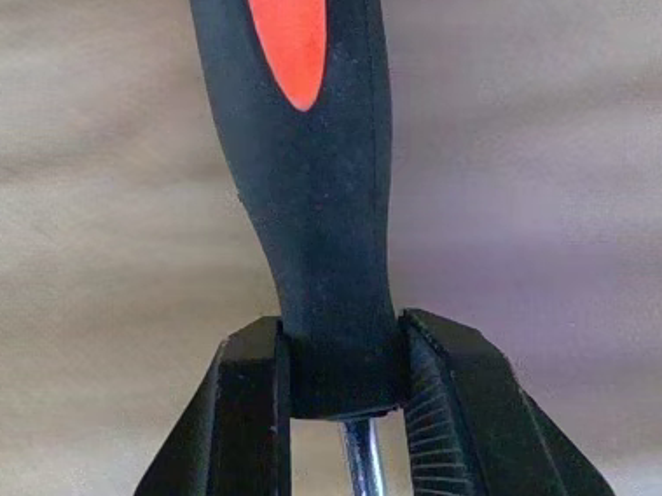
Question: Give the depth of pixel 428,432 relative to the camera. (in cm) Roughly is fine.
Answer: 8 cm

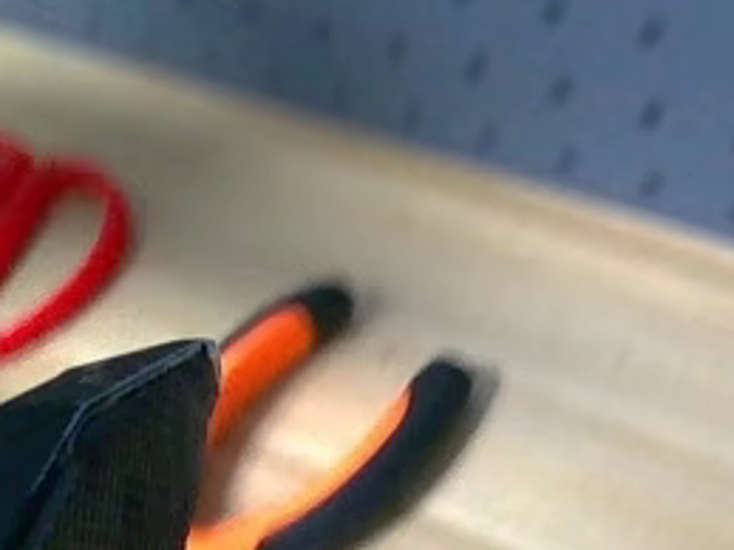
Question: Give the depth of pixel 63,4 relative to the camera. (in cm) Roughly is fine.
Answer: 38 cm

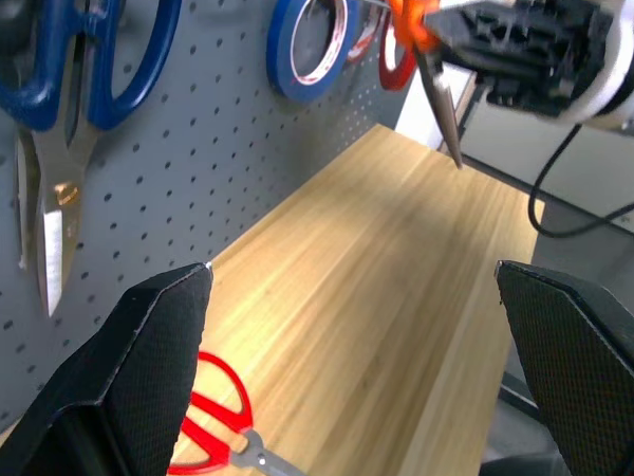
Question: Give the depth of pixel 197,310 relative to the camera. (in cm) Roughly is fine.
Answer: 9 cm

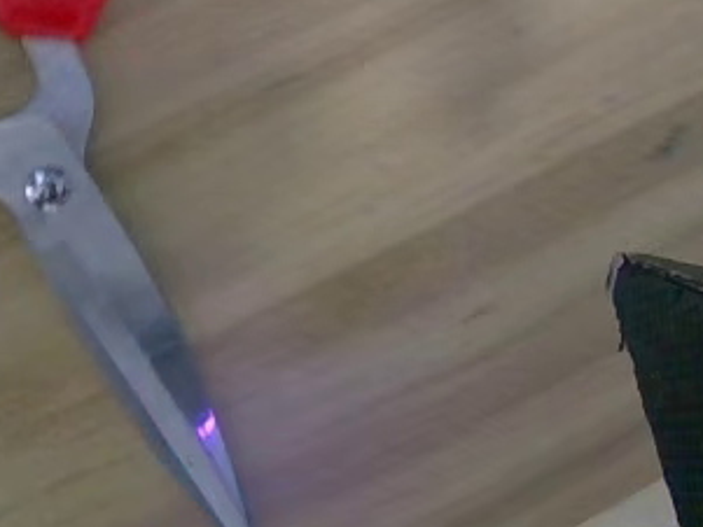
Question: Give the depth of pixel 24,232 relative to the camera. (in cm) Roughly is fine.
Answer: 13 cm

